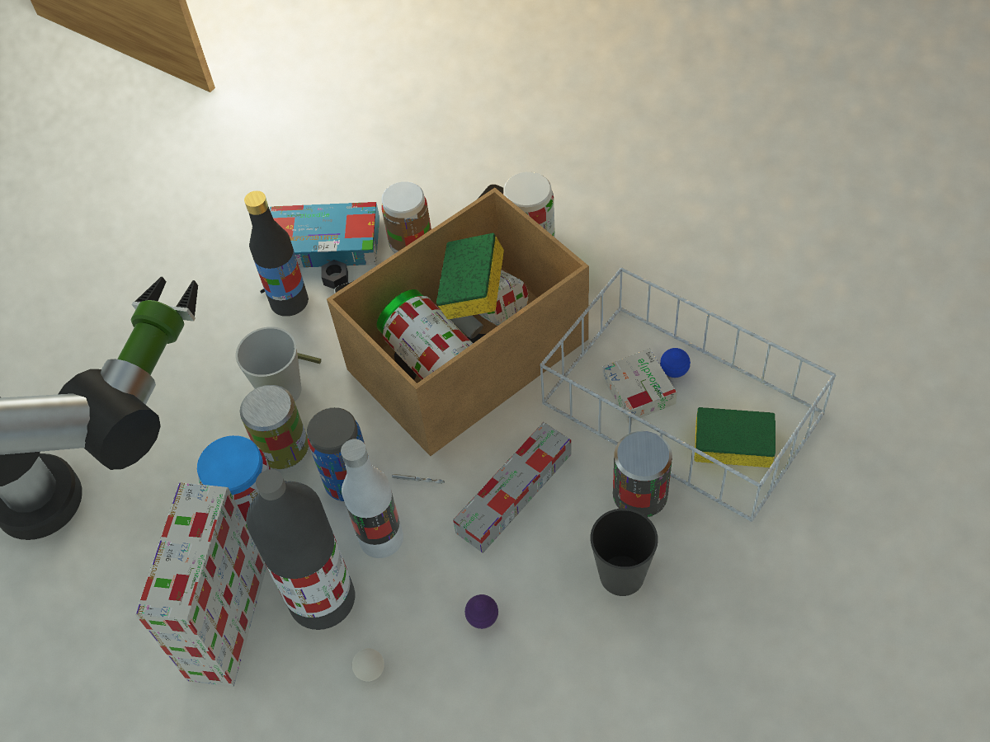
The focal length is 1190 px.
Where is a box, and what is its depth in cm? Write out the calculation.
Location: (512, 487)
Edges: (465, 539), (560, 433)
Span in pixels = √((560 - 465)² + (539 - 433)²) = 142 px
True span ≈ 19.8 cm
Depth = focal length × true span / span in pixels = 1190 × 19.8 / 142 = 165.9 cm
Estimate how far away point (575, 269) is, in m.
1.647
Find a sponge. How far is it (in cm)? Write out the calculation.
Location: (470, 276)
Edges: (441, 272), (499, 280)
Span in pixels = √((499 - 441)² + (280 - 272)²) = 59 px
True span ≈ 8.3 cm
Depth = focal length × true span / span in pixels = 1190 × 8.3 / 59 = 167.4 cm
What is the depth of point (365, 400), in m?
1.726
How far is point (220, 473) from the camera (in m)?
1.504
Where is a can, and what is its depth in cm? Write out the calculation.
Location: (275, 425)
Edges: (257, 387), (292, 465)
Span in pixels = √((292 - 257)² + (465 - 387)²) = 85 px
True span ≈ 12.2 cm
Depth = focal length × true span / span in pixels = 1190 × 12.2 / 85 = 170.8 cm
